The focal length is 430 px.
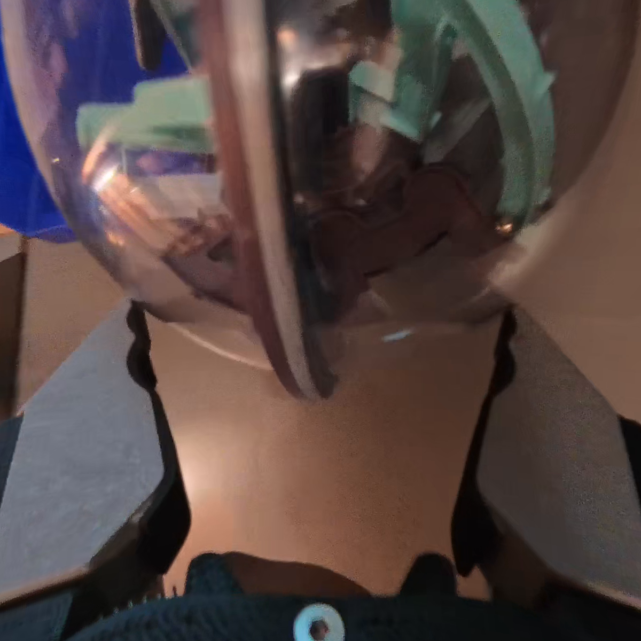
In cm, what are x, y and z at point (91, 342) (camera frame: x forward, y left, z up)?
(10.5, 5.6, -0.6)

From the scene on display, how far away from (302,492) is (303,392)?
149 mm

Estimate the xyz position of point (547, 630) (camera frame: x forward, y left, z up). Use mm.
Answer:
(49, -27, -37)

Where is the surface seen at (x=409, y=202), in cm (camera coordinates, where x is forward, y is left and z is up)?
(7.0, -1.4, 1.9)

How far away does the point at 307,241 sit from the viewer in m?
0.069

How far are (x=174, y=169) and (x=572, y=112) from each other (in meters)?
0.066

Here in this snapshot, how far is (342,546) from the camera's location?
0.203 meters

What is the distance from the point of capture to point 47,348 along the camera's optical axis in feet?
1.383

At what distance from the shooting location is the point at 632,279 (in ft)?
0.487

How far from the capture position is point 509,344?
4.06 inches

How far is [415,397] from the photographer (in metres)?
0.192

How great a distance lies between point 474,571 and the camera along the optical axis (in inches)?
6.57

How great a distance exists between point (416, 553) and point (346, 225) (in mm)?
166

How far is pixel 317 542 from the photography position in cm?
21.2

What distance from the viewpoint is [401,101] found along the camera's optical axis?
63mm
